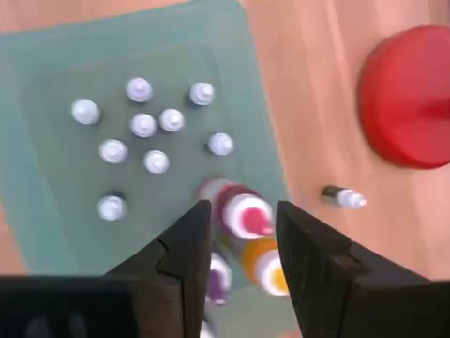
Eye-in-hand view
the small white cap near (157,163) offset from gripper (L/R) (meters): left: 0.06
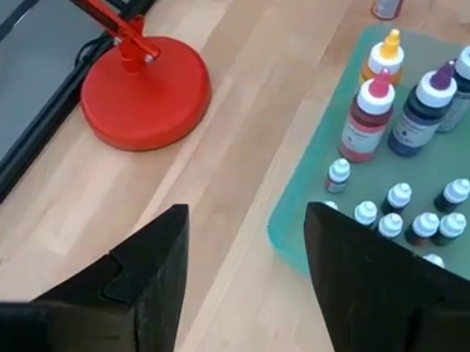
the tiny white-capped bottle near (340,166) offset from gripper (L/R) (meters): right: 0.10
